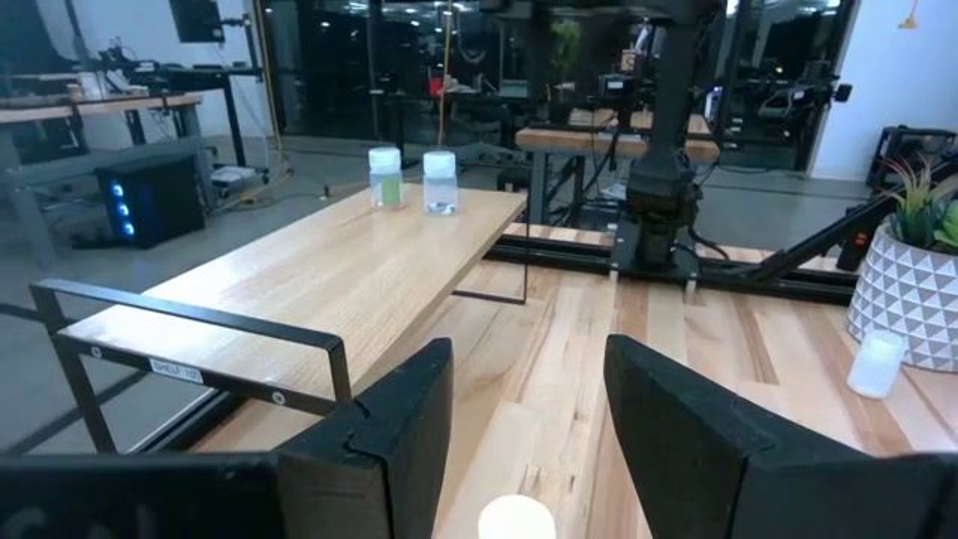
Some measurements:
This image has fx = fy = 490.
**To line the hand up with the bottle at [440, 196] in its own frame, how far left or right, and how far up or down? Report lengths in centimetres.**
left: 5.6 centimetres and down: 4.0 centimetres

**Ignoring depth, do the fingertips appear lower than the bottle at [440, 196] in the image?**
yes

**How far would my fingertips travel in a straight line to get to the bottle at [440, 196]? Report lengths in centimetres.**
40.8 centimetres

